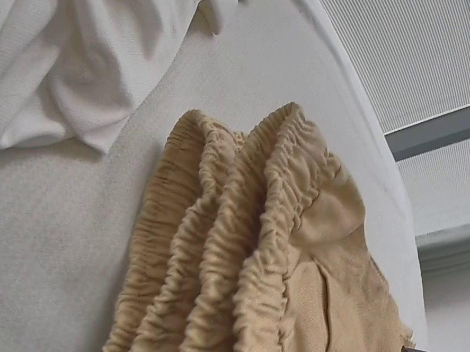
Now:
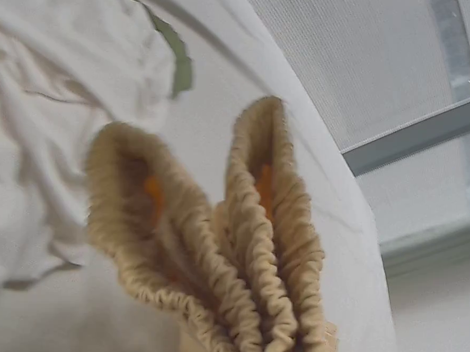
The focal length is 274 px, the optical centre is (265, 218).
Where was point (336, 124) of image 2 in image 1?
[376, 105]
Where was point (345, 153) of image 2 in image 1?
[384, 134]
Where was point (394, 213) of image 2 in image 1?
[428, 206]
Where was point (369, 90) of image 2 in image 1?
[413, 72]
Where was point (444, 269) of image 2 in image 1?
out of view
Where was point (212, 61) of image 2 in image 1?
out of view
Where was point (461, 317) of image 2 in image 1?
out of view
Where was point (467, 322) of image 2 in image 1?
out of view
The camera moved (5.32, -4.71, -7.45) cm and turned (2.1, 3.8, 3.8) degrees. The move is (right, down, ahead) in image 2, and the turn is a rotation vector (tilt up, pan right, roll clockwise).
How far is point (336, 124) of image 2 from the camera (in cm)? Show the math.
Same point in image 1: (376, 105)
Lens distortion: too large to triangulate
Depth ≈ 132.7 cm
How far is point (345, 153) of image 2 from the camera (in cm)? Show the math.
Same point in image 1: (384, 134)
Lens distortion: too large to triangulate
Depth ≈ 146.6 cm
